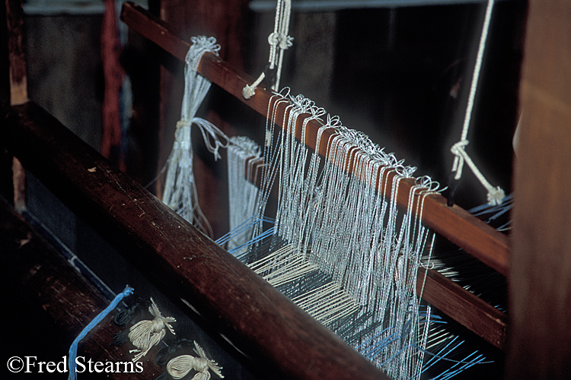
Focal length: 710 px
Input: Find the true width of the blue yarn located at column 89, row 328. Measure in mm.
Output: For the blue yarn located at column 89, row 328, the width is 7 mm.
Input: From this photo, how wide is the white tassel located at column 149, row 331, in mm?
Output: For the white tassel located at column 149, row 331, the width is 34 mm.
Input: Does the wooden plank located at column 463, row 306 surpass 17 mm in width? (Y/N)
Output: Y
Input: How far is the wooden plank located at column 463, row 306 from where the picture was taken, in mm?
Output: Relative to the camera, the wooden plank located at column 463, row 306 sits at a depth of 784 mm.
